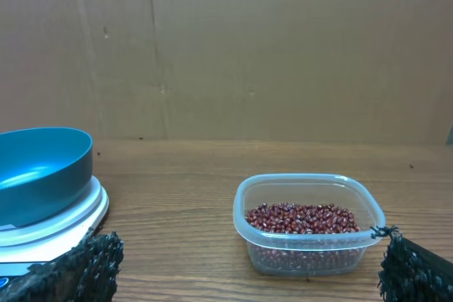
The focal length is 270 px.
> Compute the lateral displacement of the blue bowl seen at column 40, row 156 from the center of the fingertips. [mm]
left 316mm
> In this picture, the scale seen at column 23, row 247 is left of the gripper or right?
left
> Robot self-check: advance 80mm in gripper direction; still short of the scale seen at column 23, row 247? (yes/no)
yes
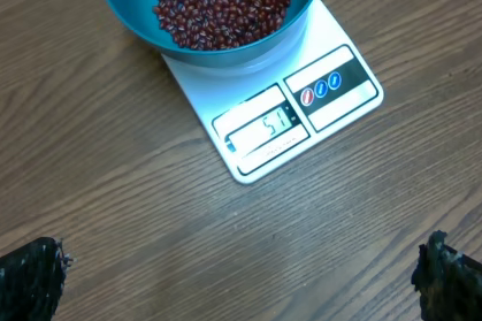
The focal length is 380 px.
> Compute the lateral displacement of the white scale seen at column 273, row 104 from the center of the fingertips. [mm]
right 24mm
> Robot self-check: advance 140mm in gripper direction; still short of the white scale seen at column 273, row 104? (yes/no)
yes
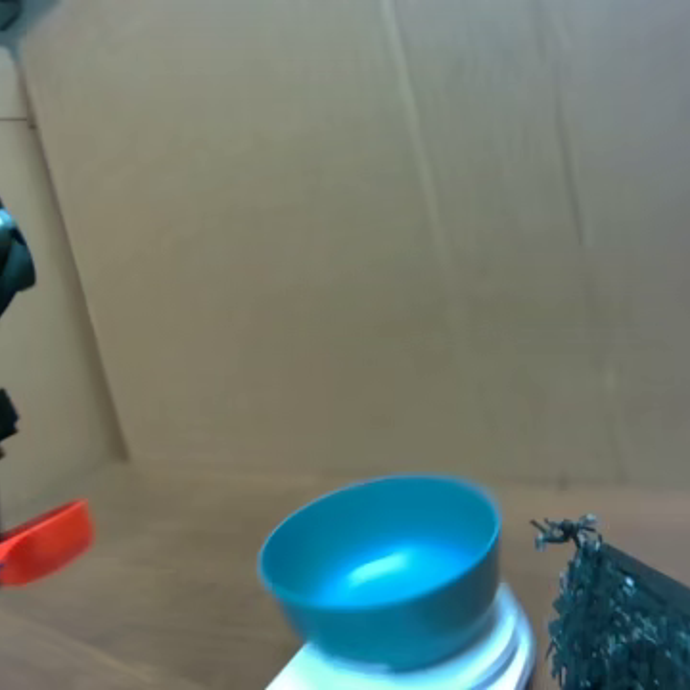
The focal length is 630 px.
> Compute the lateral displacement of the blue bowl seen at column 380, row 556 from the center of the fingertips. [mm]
right 89mm
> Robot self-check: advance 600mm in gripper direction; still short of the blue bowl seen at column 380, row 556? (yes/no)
no
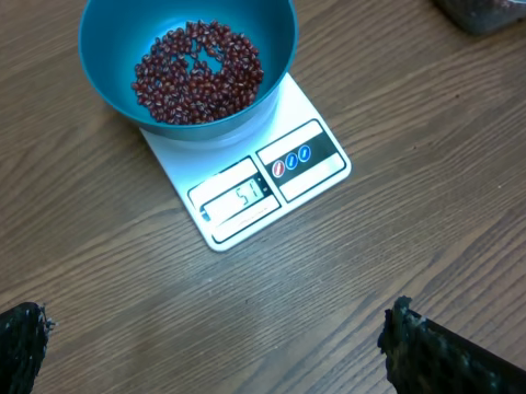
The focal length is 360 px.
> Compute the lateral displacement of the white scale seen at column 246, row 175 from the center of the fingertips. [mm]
right 24mm
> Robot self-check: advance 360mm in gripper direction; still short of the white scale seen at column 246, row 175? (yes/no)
no
